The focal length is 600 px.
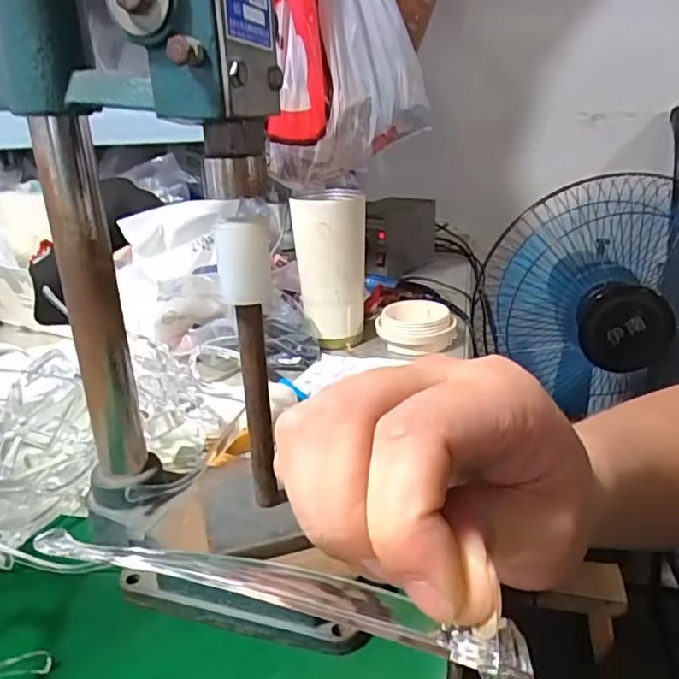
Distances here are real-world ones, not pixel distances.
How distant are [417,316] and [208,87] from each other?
0.456 m

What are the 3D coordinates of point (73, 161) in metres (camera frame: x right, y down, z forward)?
(-0.137, -0.092, 0.308)

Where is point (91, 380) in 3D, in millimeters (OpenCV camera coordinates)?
(-145, 24, 348)

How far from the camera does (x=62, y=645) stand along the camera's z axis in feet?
1.019

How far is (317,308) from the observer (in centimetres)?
64.8

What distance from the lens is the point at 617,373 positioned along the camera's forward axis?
69.3 cm

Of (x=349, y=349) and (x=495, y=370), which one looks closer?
(x=495, y=370)

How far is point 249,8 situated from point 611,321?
0.553 m

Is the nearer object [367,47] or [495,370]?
[495,370]

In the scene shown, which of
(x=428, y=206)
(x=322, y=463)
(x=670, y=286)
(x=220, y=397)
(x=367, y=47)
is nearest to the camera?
(x=322, y=463)

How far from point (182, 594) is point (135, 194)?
0.594 metres

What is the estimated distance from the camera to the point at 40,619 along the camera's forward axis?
329 millimetres

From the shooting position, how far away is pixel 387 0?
2.088 feet

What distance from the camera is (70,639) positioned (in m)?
0.314

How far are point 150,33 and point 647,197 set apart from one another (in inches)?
25.96

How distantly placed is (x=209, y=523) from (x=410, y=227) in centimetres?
66.4

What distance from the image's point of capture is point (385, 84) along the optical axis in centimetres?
67.1

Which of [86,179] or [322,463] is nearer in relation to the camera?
[322,463]

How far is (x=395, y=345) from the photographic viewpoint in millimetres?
637

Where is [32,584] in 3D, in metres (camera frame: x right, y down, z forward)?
(-0.183, 0.146, 0.355)

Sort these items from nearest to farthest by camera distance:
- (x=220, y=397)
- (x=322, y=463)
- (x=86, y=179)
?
(x=322, y=463) → (x=86, y=179) → (x=220, y=397)

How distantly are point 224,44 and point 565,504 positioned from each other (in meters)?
0.210

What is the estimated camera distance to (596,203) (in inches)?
28.59
